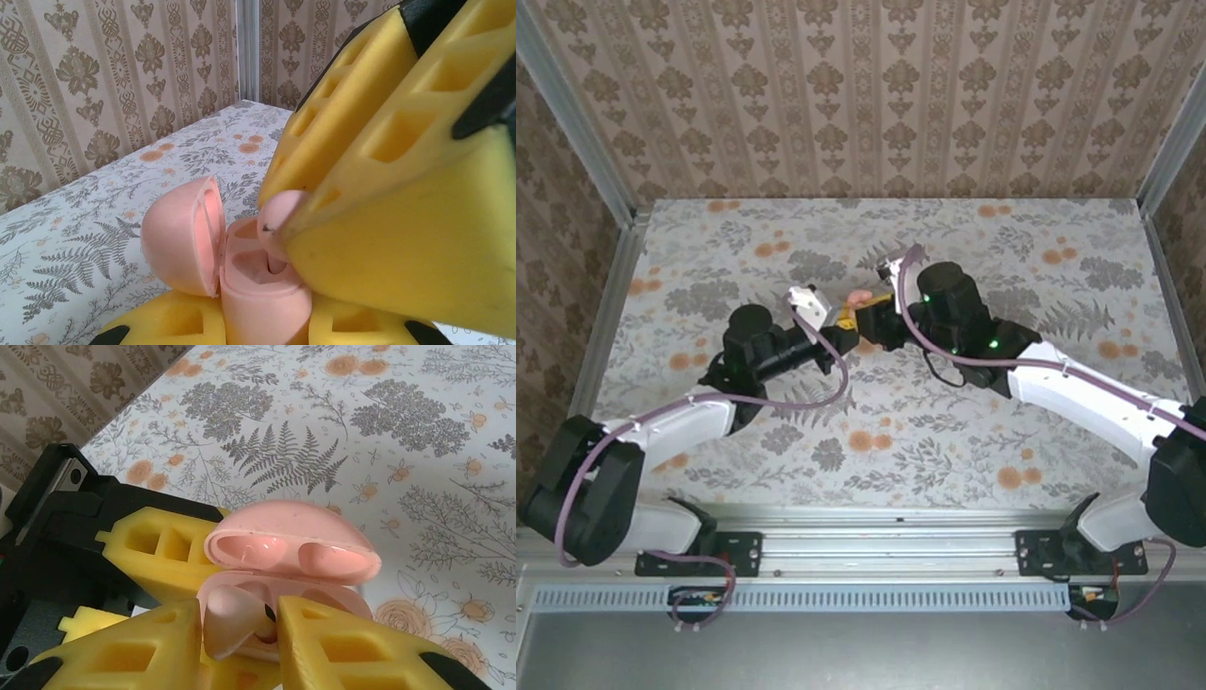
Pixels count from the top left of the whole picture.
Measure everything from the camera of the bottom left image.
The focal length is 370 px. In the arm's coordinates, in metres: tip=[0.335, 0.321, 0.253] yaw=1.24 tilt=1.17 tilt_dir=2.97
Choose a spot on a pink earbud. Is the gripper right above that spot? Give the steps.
Pink earbud: at (236, 622)
Where the gripper would land: (238, 614)
Offset right in the image ≈ 0.001 m
Offset up in the image ≈ -0.004 m
Image right, in the arm's axes = (cos(yaw), sin(yaw)) = (cos(1.24), sin(1.24)) = (0.325, 0.946)
Image up, in the arm's axes = (-sin(yaw), cos(yaw)) = (-0.946, 0.325)
Move = offset right × image right + offset up × image up = 0.001 × (0.325, 0.946) + (-0.004) × (-0.946, 0.325) = (0.004, 0.000) m
Goal = tip + move = (0.335, 0.321) + (0.004, 0.000) = (0.339, 0.321) m
Distance to move = √(0.004² + 0.000²) = 0.004 m
Lined up (within 0.02 m)? 0.004 < 0.02, so yes
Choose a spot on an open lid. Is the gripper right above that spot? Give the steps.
Open lid: at (292, 541)
Where the gripper would land: (238, 614)
Offset right in the image ≈ 0.017 m
Offset up in the image ≈ 0.015 m
Image right, in the arm's axes = (cos(yaw), sin(yaw)) = (cos(1.24), sin(1.24)) = (0.325, 0.946)
Image up, in the arm's axes = (-sin(yaw), cos(yaw)) = (-0.946, 0.325)
Move = offset right × image right + offset up × image up = 0.017 × (0.325, 0.946) + 0.015 × (-0.946, 0.325) = (-0.009, 0.021) m
Goal = tip + move = (0.335, 0.321) + (-0.009, 0.021) = (0.326, 0.342) m
Distance to move = √((-0.009)² + 0.021²) = 0.023 m
Lined up (within 0.02 m)? 0.023 ≥ 0.02, so no
